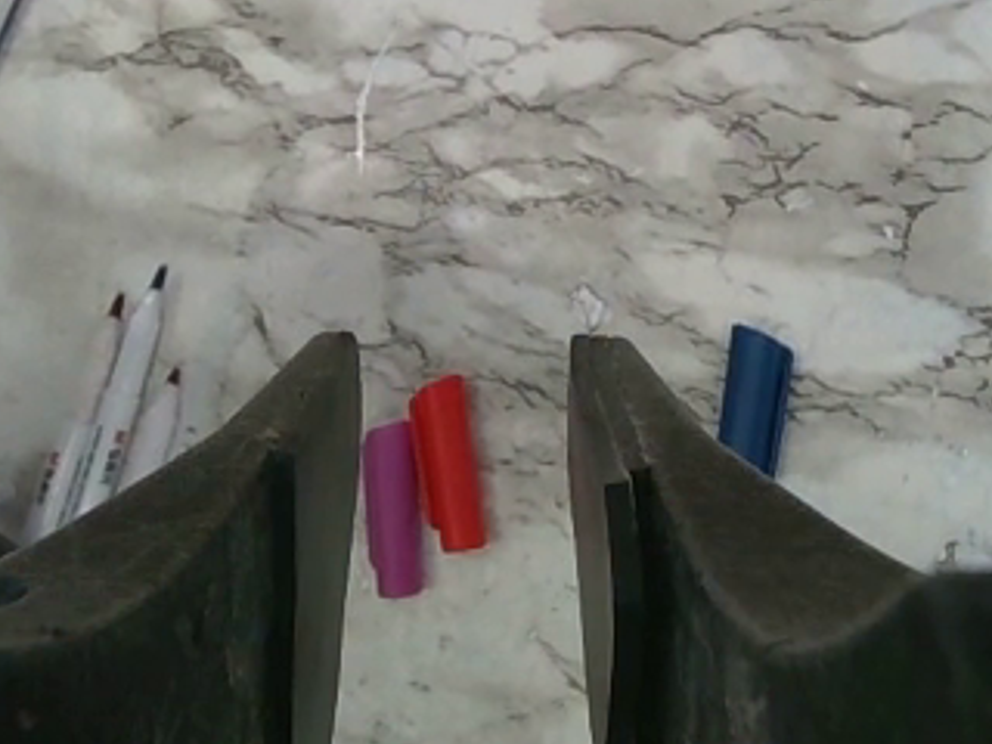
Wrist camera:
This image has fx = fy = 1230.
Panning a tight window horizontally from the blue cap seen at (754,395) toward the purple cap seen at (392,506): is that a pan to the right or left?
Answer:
Left.
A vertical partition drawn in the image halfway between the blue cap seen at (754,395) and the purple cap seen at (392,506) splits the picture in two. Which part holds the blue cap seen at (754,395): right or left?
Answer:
Right.
